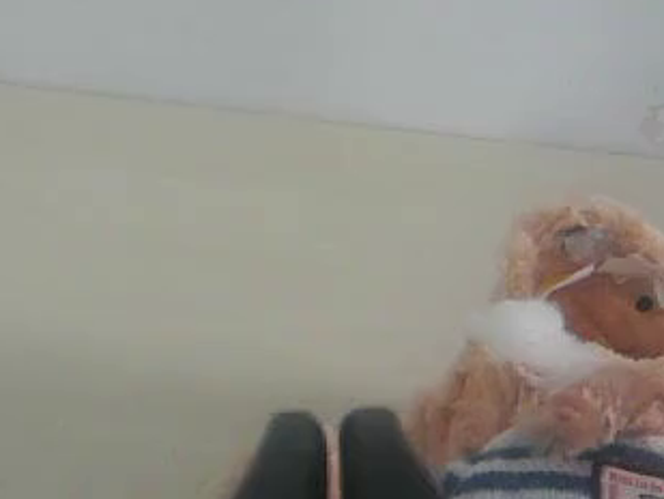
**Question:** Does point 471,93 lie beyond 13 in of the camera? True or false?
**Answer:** True

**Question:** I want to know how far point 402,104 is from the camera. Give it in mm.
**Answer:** It's about 665 mm away.

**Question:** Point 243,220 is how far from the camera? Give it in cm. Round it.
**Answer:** 57 cm.

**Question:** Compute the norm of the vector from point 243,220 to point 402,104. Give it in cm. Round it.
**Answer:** Straight line: 15 cm.

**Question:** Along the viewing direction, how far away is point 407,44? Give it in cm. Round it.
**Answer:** Around 64 cm.

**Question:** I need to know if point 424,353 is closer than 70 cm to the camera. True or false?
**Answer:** True

